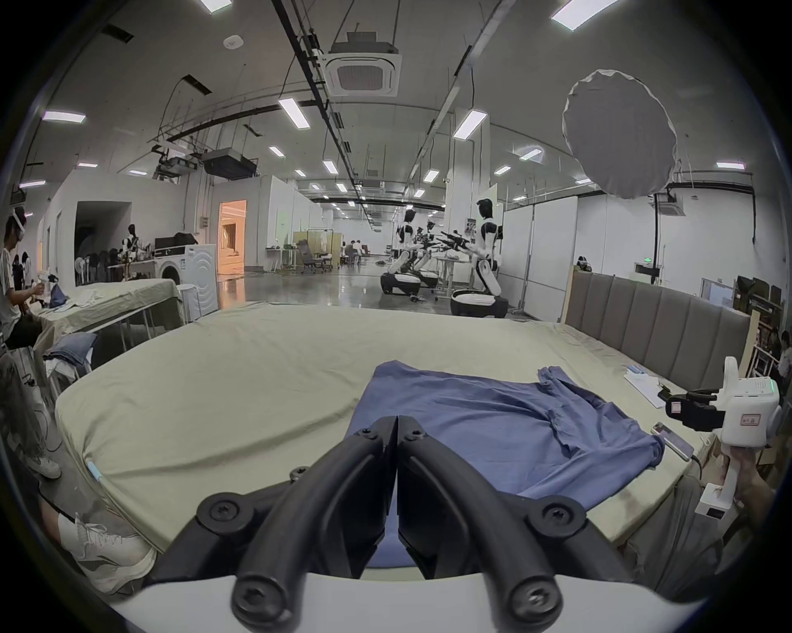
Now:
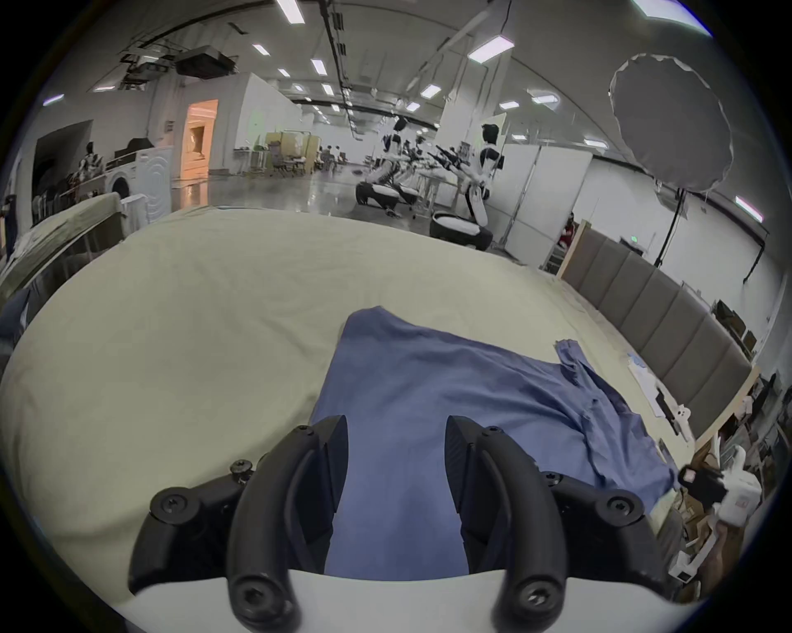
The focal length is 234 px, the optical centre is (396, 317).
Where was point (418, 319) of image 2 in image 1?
[423, 366]
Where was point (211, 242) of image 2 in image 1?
[276, 328]
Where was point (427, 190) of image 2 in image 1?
[445, 271]
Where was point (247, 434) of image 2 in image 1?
[319, 417]
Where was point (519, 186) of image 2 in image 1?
[524, 248]
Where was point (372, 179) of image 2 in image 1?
[394, 269]
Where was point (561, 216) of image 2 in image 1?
[565, 265]
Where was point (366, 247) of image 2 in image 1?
[389, 328]
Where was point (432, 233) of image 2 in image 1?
[453, 311]
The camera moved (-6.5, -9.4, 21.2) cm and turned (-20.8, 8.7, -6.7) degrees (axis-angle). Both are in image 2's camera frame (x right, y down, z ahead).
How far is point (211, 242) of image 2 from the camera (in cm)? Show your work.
Same point in image 1: (276, 328)
Lens distortion: too large to triangulate
Depth by eye ≈ 47.3 cm
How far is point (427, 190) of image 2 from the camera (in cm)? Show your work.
Same point in image 1: (445, 271)
Lens distortion: too large to triangulate
Depth by eye ≈ 405.6 cm
